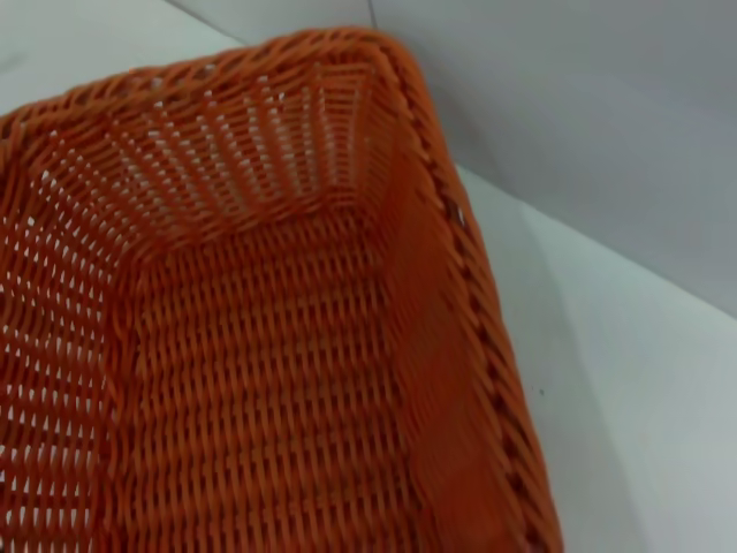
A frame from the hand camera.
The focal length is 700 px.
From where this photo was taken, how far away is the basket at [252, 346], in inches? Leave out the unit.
13.9
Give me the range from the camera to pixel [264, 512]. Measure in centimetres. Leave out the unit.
30.9
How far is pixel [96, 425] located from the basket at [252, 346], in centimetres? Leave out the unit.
8.2
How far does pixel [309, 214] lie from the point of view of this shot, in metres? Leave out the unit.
0.385
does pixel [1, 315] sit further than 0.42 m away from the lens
Nope.
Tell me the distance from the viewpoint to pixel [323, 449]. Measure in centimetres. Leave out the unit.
32.0
